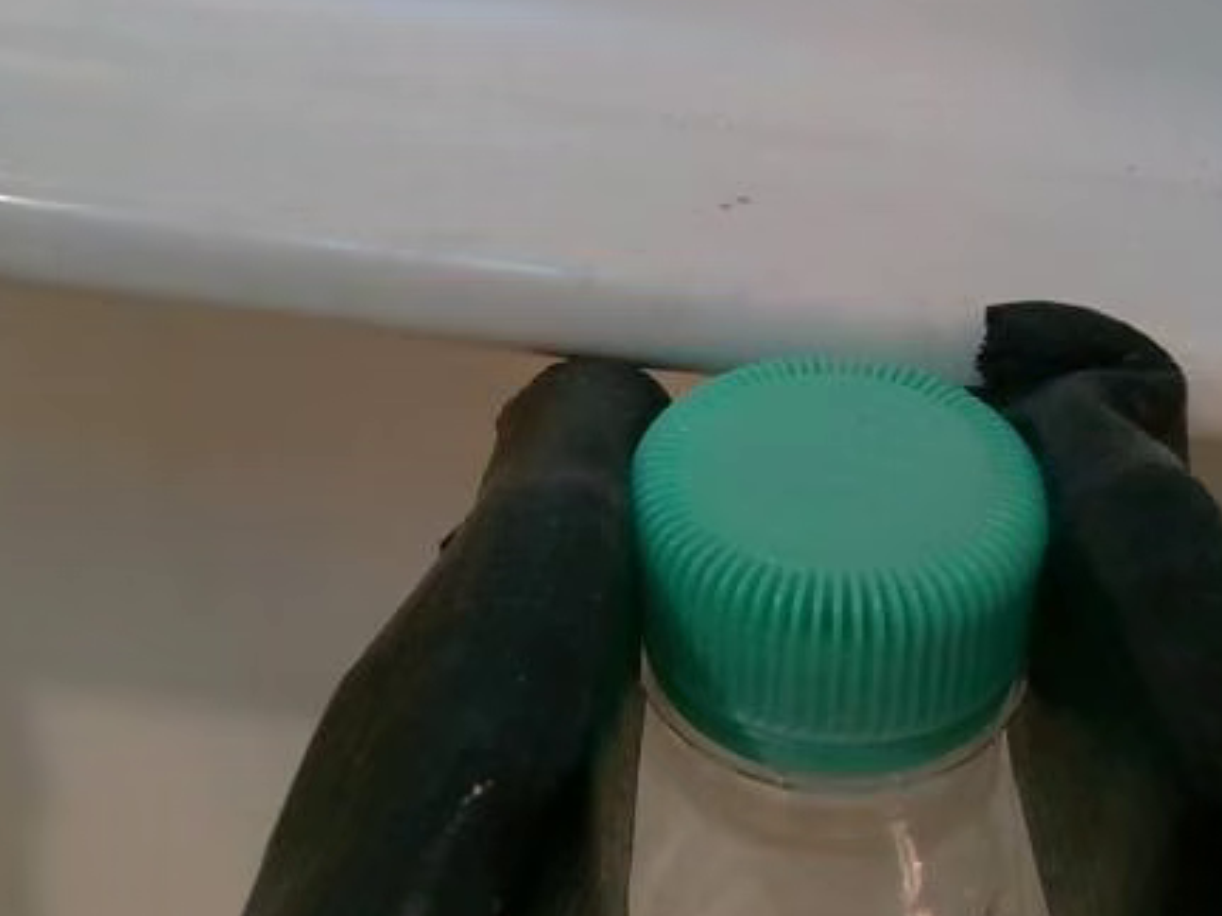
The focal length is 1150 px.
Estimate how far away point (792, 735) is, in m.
0.075
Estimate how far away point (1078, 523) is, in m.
0.074
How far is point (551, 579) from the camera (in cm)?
6.6
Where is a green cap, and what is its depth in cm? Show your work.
Pixel: (840, 514)
Endpoints: (647, 565), (1036, 565)
Size in pixels = 1036 - 647 = 389 px
Physical size ≈ 2.5 cm
Depth = focal length · physical size / size in pixels = 1150 · 2.5 / 389 = 7.4 cm
